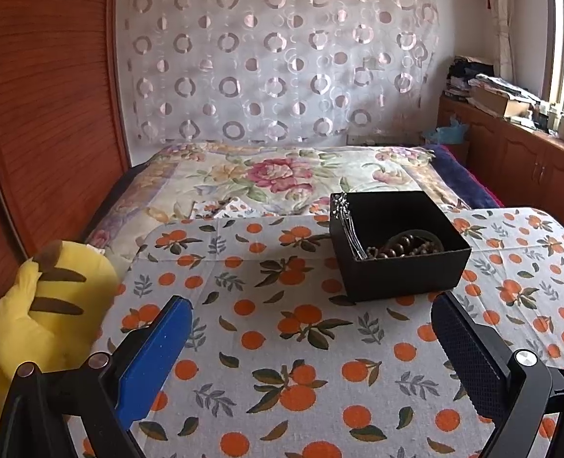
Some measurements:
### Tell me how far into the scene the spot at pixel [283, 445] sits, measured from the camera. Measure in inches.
It's about 7.0in away.

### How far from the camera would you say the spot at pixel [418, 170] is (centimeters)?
Depth: 123.1cm.

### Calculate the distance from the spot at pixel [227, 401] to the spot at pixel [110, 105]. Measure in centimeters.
About 124.5cm.

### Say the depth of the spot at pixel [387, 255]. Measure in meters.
Looks like 0.300m.

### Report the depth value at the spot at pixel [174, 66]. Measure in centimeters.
The camera is 179.8cm from the spot at pixel [174, 66].

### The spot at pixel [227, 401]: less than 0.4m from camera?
Yes.

